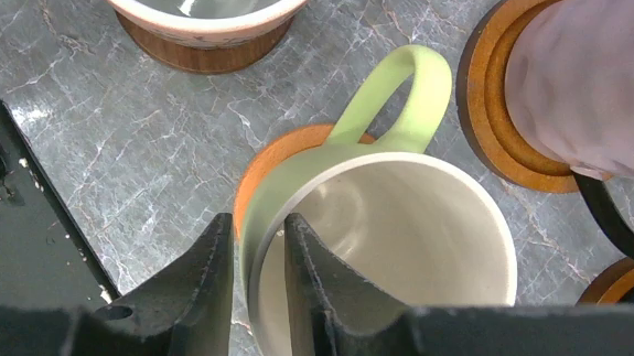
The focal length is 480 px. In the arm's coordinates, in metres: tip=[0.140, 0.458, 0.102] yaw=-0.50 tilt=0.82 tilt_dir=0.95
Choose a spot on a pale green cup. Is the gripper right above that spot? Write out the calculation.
Pale green cup: at (398, 211)
Spot straight below the gripper: (242, 191)
Error right in the picture ≈ 0.059 m
Error up in the picture ≈ -0.003 m
Picture right, in the arm's axes = (cos(yaw), sin(yaw)) = (cos(-0.50), sin(-0.50)) = (0.878, -0.479)
Picture up, in the arm's axes = (-sin(yaw), cos(yaw)) = (0.479, 0.878)
Move = error right * picture right + error up * picture up = 0.059 * (0.878, -0.479) + (-0.003) * (0.479, 0.878) = (0.050, -0.031) m
New position = tip + move = (0.140, 0.458) + (0.050, -0.031) = (0.190, 0.427) m
Distance to move = sqrt(0.050^2 + (-0.031)^2) = 0.059 m
Lined up (within 0.02 m)? 0.059 >= 0.02, so no
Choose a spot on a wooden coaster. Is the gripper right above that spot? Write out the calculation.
Wooden coaster: at (515, 161)
Spot straight below the gripper: (242, 191)
Error right in the picture ≈ 0.139 m
Error up in the picture ≈ 0.013 m
Picture right, in the arm's axes = (cos(yaw), sin(yaw)) = (cos(-0.50), sin(-0.50)) = (0.878, -0.479)
Picture up, in the arm's axes = (-sin(yaw), cos(yaw)) = (0.479, 0.878)
Move = error right * picture right + error up * picture up = 0.139 * (0.878, -0.479) + 0.013 * (0.479, 0.878) = (0.128, -0.055) m
New position = tip + move = (0.140, 0.458) + (0.128, -0.055) = (0.268, 0.403) m
Distance to move = sqrt(0.128^2 + (-0.055)^2) = 0.139 m
Lined up (within 0.02 m)? 0.139 >= 0.02, so no
